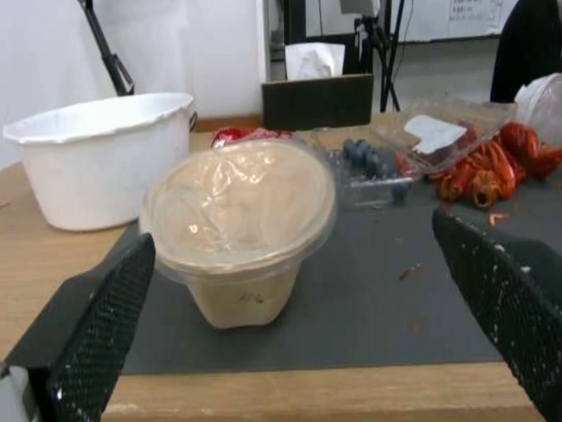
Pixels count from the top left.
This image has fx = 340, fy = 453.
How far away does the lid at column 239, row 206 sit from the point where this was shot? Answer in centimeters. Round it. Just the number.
32
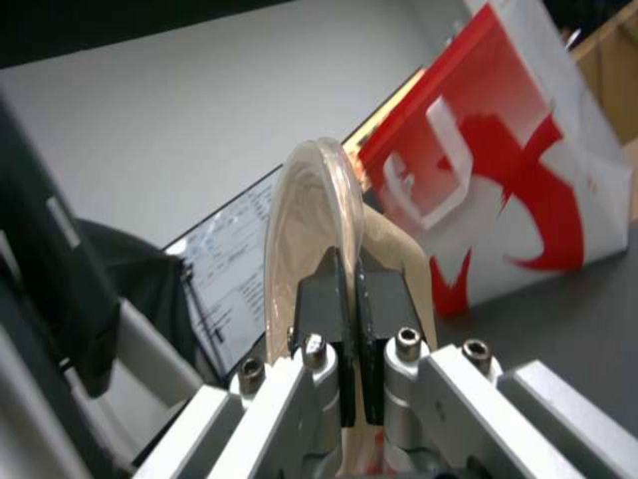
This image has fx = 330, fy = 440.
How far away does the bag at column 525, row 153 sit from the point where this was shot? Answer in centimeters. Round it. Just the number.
41
